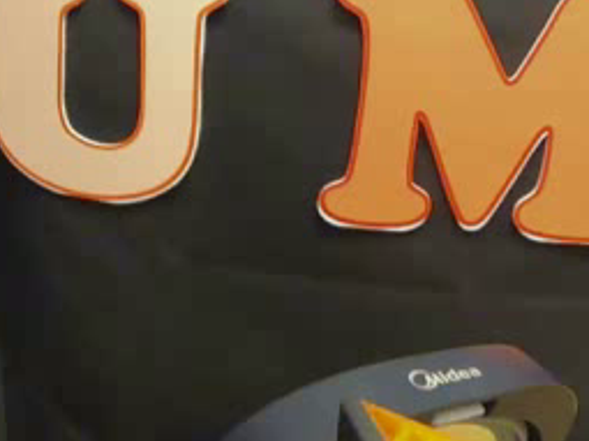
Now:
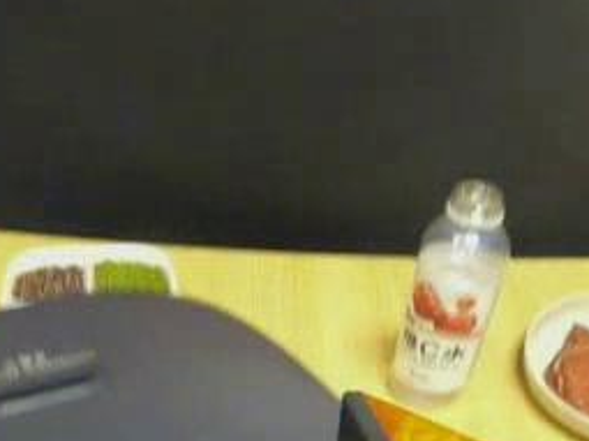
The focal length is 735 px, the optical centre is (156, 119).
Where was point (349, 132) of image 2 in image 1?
hidden
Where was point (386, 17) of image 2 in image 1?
[552, 329]
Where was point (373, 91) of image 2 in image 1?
hidden
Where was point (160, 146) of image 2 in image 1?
hidden
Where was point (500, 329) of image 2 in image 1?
out of view
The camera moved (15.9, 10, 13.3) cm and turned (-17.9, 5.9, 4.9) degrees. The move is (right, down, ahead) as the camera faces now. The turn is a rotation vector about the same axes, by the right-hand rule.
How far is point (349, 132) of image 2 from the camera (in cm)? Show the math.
Same point in image 1: hidden, so can't triangulate
Estimated depth ≈ 70.1 cm
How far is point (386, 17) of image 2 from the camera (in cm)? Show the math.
Same point in image 1: (552, 329)
Lens distortion: too large to triangulate
Estimated depth ≈ 64.3 cm
